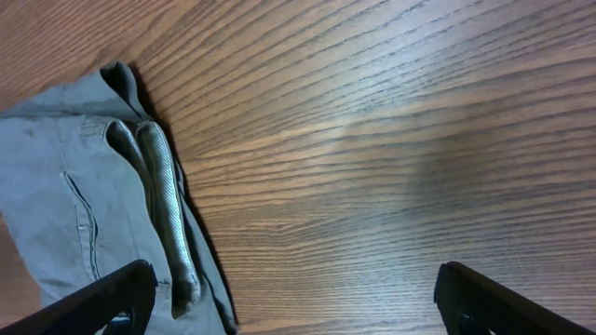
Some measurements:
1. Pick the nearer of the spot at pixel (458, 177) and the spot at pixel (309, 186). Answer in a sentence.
The spot at pixel (458, 177) is in front.
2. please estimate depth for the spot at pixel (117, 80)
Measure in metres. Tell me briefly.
0.263 m, roughly.
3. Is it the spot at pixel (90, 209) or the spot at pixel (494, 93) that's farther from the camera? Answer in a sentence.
The spot at pixel (90, 209) is farther.
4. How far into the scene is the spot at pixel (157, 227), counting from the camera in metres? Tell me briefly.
Approximately 0.272 m.
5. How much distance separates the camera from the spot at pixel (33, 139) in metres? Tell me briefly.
0.307 m or so.
